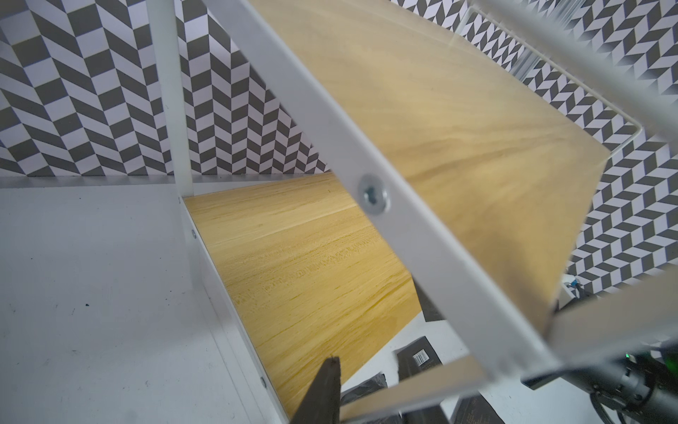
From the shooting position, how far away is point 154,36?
12.4 cm

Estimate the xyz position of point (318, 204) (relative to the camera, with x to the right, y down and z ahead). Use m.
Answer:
(-0.039, -0.020, 0.272)

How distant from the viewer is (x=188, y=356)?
284 mm

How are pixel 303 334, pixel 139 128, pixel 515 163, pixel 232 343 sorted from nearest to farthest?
pixel 515 163 < pixel 303 334 < pixel 232 343 < pixel 139 128

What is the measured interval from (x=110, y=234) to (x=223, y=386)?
0.826ft

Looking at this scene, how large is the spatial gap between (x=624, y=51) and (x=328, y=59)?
2.604ft

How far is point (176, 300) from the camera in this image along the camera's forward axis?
31.2cm

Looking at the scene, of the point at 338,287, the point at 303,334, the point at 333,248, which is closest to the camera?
the point at 303,334

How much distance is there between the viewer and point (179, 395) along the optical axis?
10.32 inches

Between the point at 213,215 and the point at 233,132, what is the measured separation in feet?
0.875

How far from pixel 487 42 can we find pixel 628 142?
37.3cm

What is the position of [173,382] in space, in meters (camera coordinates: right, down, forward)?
(-0.204, 0.167, 0.266)

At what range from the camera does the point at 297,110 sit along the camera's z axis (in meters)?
0.057

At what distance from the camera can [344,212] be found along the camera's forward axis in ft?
0.919

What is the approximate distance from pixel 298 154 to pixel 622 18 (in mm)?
741

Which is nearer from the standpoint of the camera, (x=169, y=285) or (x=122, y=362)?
(x=122, y=362)

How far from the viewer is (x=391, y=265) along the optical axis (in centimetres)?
26.1

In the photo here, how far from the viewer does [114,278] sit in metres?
0.301

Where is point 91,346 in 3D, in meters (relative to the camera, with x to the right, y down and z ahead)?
(-0.288, 0.125, 0.259)

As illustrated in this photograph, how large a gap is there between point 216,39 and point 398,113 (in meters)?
0.378

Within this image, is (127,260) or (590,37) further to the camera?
(590,37)

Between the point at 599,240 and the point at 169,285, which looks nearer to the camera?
the point at 169,285

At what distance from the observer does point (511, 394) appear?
1.377ft
